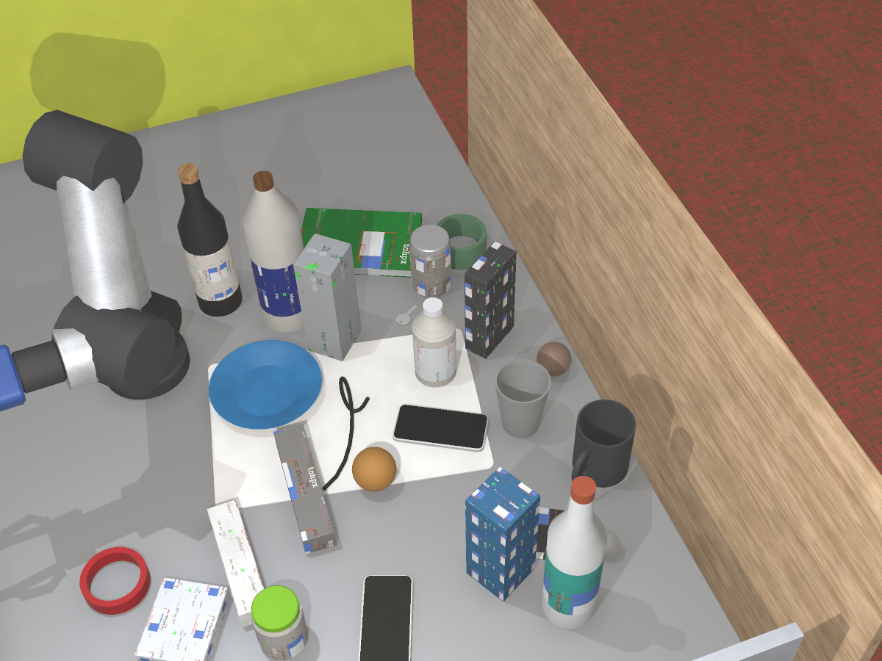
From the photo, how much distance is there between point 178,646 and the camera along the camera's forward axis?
1.57m

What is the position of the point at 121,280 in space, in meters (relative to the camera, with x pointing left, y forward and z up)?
(0.418, 1.519, 0.066)

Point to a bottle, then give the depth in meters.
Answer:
(434, 345), 1.795 meters

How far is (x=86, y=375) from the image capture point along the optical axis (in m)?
1.48

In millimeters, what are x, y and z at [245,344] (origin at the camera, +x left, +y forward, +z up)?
(329, 1949, -23)

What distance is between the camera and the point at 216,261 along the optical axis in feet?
6.21

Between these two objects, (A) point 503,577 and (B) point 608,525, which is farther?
(B) point 608,525

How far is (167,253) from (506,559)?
91.4 centimetres

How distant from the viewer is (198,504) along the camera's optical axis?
1.75m

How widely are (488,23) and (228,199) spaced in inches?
24.59

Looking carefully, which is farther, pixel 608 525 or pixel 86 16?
pixel 86 16

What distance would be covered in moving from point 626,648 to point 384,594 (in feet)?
1.12

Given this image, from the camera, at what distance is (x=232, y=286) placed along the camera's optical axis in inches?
77.09

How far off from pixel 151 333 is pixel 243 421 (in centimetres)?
36.4

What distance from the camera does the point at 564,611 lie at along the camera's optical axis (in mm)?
1567

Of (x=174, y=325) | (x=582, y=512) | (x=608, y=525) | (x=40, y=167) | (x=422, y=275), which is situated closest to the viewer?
(x=582, y=512)

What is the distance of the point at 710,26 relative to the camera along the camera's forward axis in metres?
3.66

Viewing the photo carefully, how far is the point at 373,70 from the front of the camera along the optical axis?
2413 mm
